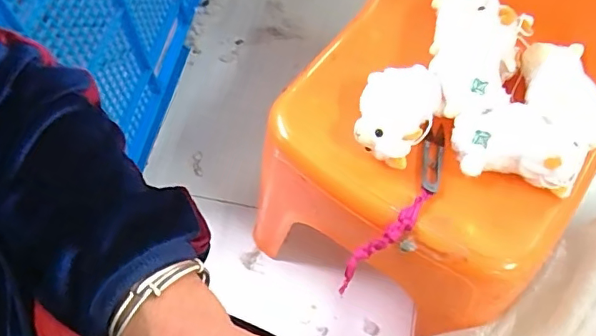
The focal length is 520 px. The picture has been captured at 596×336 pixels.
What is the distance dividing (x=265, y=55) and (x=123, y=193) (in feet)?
2.433

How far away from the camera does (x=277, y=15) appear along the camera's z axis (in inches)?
42.01

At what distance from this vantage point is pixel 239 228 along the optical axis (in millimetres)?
859

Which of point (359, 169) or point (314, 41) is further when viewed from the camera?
point (314, 41)

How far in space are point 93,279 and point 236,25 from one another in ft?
2.781

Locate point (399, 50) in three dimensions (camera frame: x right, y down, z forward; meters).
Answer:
(0.121, -0.141, 0.618)

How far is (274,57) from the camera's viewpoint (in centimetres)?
101.7

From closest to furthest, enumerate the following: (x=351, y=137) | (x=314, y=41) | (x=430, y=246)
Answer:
(x=430, y=246), (x=351, y=137), (x=314, y=41)

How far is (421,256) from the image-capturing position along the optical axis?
512 millimetres

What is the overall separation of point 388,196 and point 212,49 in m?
0.628

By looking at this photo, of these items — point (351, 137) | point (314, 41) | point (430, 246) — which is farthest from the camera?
point (314, 41)

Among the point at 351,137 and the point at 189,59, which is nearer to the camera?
the point at 351,137

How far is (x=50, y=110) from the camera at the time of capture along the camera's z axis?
322mm

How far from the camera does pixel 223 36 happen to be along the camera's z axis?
103.7 cm

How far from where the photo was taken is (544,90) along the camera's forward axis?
543 mm

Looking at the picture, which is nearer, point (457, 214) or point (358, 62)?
point (457, 214)

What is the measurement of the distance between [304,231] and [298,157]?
11.78 inches

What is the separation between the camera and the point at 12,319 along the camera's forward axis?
0.985ft

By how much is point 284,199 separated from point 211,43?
50.9cm

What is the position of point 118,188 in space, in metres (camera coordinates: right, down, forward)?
(-0.111, 0.013, 0.321)

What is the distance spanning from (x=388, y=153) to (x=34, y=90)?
318 millimetres

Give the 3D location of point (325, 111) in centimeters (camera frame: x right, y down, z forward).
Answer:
(3.1, -6.4, 58.0)

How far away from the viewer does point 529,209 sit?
0.517 meters
